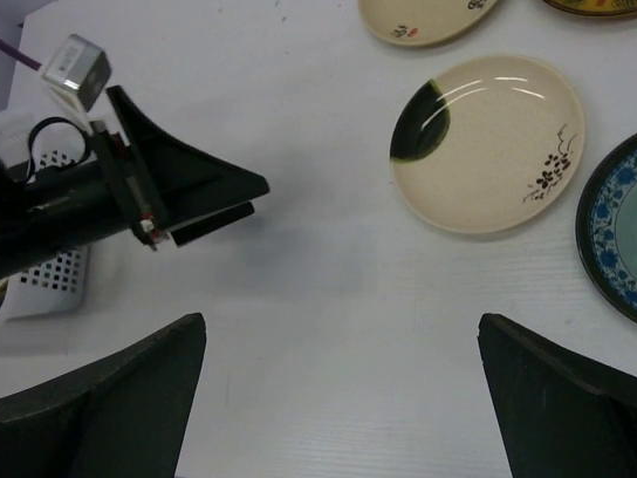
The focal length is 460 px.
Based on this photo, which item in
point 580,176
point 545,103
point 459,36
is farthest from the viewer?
point 459,36

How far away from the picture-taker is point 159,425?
11.4cm

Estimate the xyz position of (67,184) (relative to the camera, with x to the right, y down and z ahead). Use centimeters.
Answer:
(-17.8, -3.8, 33.7)

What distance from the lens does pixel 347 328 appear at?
395 millimetres

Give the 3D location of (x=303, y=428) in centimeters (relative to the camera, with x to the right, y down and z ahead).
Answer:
(-1.3, 16.4, 39.3)

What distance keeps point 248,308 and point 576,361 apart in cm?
38.0

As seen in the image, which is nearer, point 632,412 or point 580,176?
point 632,412

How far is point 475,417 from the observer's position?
0.324 metres

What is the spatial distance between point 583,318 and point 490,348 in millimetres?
215

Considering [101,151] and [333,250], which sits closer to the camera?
[101,151]

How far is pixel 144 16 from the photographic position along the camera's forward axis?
0.670m

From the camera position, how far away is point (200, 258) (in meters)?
0.503

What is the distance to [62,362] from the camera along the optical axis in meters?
0.580

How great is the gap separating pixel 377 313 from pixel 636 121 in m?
0.241

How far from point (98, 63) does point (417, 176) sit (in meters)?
0.266

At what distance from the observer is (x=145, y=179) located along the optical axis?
31.0 cm

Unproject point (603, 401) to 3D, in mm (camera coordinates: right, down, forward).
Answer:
(50, 28, 76)

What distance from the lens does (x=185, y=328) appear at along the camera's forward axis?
0.446 ft

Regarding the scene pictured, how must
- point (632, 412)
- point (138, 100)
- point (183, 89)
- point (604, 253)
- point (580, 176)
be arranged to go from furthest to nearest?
point (138, 100), point (183, 89), point (580, 176), point (604, 253), point (632, 412)

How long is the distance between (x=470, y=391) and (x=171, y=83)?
19.98 inches

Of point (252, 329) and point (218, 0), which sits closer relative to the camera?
point (252, 329)

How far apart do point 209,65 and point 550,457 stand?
1.880 ft

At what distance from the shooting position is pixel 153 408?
111 mm
